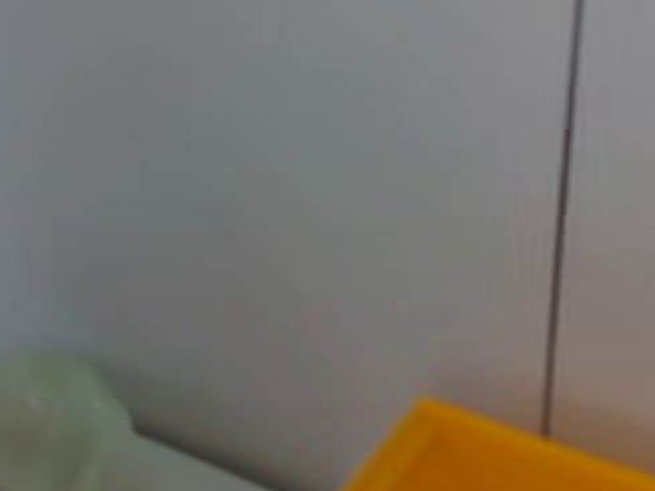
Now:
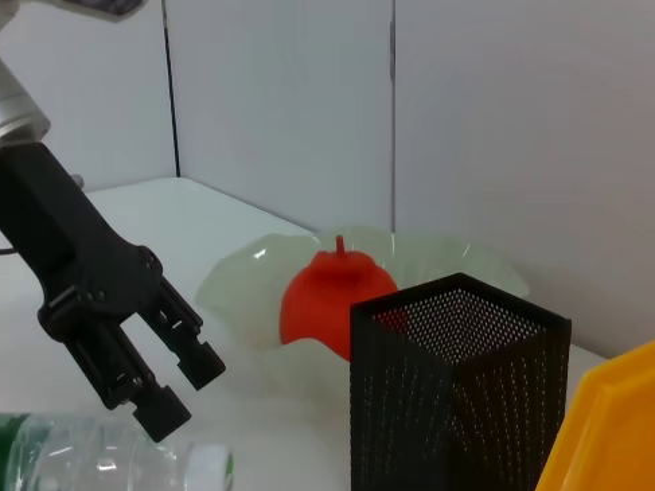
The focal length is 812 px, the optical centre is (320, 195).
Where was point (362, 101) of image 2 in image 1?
out of view
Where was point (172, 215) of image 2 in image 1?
out of view
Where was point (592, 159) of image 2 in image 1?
[186, 255]
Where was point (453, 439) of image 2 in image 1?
out of view
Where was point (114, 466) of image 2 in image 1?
out of view
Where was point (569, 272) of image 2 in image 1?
[182, 376]
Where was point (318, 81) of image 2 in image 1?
out of view
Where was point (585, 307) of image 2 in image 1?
[204, 413]
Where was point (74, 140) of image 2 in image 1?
out of view
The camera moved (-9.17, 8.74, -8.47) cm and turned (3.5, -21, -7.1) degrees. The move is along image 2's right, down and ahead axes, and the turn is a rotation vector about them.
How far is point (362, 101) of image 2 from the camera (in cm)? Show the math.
In image 1: out of view, so can't triangulate
Depth by eye ≈ 71.9 cm
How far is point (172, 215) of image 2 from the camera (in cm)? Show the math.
In image 1: out of view, so can't triangulate
Depth by eye ≈ 88.4 cm
